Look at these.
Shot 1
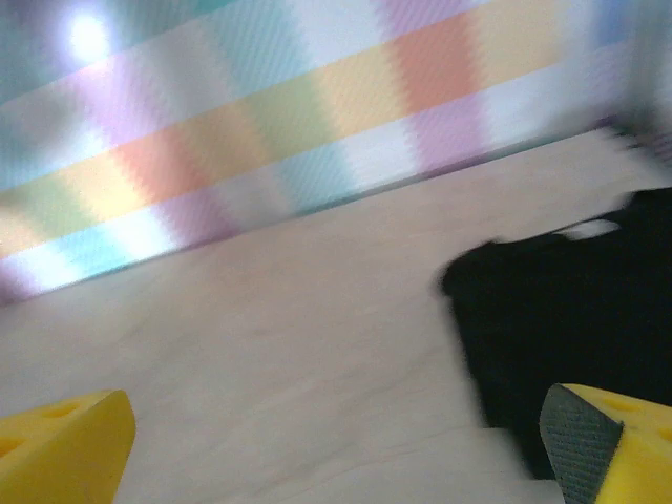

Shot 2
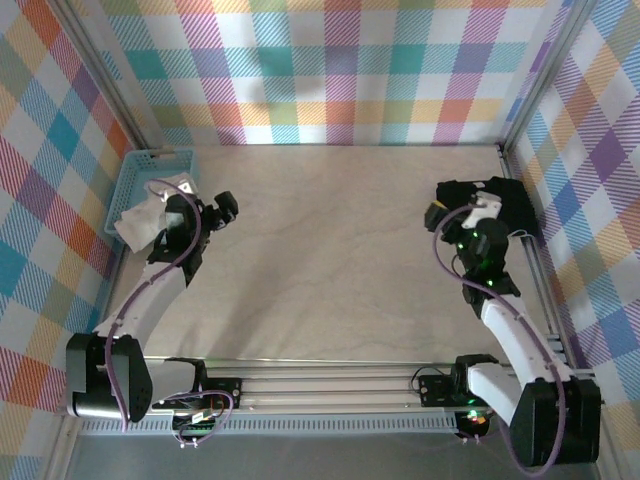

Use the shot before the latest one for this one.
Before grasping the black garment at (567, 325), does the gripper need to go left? nope
